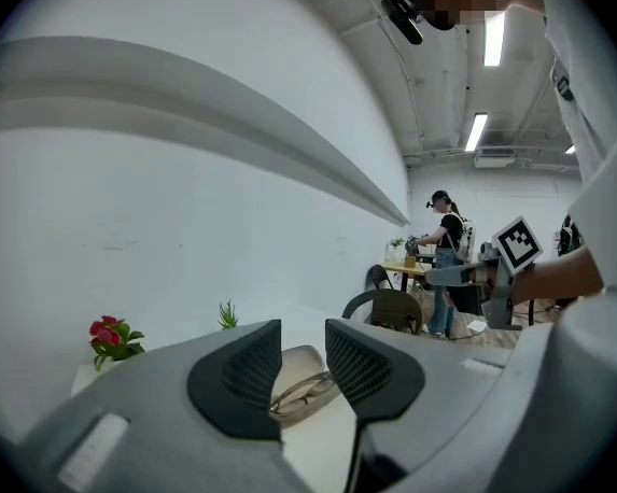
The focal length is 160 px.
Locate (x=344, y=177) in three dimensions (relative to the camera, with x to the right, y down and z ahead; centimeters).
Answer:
(25.0, -48.3, 106.2)

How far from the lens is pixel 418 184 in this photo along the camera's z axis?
3991mm

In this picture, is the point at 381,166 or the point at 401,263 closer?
the point at 381,166

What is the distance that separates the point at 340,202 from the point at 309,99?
657 mm

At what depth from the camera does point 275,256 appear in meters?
0.642

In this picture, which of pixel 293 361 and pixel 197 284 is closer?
pixel 293 361

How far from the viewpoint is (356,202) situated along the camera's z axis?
4.221ft

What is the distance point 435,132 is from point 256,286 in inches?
175.26

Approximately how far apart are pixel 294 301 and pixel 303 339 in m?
0.288

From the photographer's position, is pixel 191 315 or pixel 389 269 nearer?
pixel 191 315

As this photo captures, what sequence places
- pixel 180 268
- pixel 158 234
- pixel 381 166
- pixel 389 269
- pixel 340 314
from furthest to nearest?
pixel 389 269 > pixel 381 166 > pixel 340 314 > pixel 180 268 > pixel 158 234

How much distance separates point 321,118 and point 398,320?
1.379 metres

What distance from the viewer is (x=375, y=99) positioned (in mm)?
1532

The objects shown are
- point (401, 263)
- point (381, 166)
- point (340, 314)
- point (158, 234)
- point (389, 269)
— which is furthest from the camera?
point (401, 263)

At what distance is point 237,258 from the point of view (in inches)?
20.22

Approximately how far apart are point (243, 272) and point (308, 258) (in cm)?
35.9

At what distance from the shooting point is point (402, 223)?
3.540m

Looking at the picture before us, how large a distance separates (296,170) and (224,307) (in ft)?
2.109

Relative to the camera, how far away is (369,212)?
1.574 meters

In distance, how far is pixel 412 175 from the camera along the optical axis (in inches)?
159.46

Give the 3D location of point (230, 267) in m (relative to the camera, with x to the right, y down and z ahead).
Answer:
(-0.253, 0.070, 0.497)

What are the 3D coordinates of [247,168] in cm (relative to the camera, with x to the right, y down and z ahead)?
(-21.6, -27.5, 51.4)

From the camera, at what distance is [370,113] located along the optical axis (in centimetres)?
126.1
